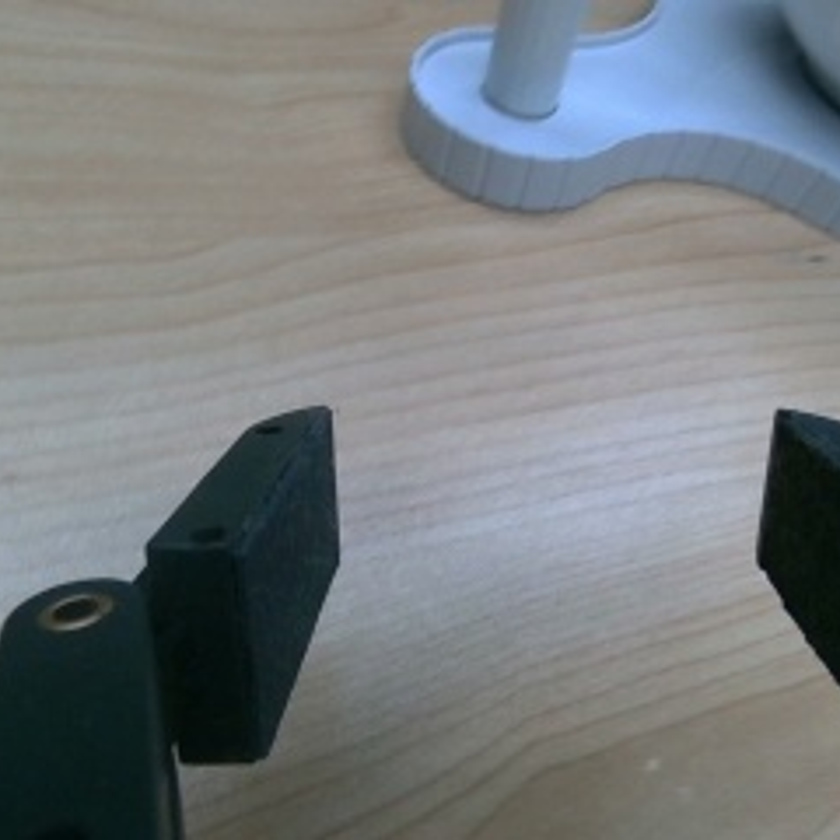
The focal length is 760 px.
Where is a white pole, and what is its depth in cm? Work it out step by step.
Location: (523, 64)
Opposite edges: (493, 44), (568, 62)
Size in pixels = sqrt((568 - 493)^2 + (62 - 44)^2) = 77 px
Physical size ≈ 1.9 cm
Depth = focal length * physical size / size in pixels = 760 * 1.9 / 77 = 18.8 cm
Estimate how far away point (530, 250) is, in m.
0.186
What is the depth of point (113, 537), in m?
0.125
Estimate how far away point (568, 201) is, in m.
0.194
